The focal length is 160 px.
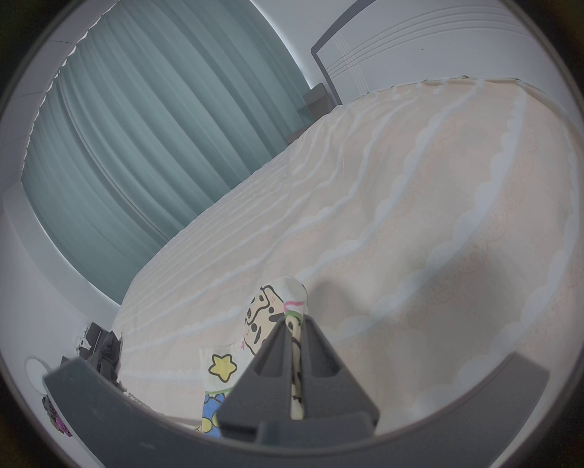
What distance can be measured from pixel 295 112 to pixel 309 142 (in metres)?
0.920

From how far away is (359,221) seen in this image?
17.4cm

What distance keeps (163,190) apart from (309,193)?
50.67 inches

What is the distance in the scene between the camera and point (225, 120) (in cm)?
90.6

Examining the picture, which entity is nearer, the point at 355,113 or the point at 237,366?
the point at 237,366

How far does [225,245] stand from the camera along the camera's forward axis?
357 mm

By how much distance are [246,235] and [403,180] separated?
291mm

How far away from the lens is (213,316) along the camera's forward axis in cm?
20.5

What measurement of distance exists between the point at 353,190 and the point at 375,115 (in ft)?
0.421

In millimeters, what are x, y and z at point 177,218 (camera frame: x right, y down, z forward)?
(-956, -129, 1147)

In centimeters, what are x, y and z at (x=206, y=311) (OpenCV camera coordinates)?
(-13.8, 12.6, 22.2)

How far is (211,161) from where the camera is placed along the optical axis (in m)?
1.021

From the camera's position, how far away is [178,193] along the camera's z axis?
1057 mm

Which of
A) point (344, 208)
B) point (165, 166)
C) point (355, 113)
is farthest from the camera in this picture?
point (165, 166)

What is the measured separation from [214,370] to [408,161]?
297 millimetres

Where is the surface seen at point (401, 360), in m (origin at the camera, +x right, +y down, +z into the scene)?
(0.072, 0.083, 0.073)

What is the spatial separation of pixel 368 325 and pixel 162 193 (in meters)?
1.462

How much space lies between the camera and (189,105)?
0.774 meters

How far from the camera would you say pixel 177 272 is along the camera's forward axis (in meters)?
0.429

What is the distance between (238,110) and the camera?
892 mm

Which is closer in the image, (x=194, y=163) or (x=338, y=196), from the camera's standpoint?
(x=338, y=196)

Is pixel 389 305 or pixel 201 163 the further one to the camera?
pixel 201 163

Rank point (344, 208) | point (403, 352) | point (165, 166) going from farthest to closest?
point (165, 166) > point (344, 208) > point (403, 352)
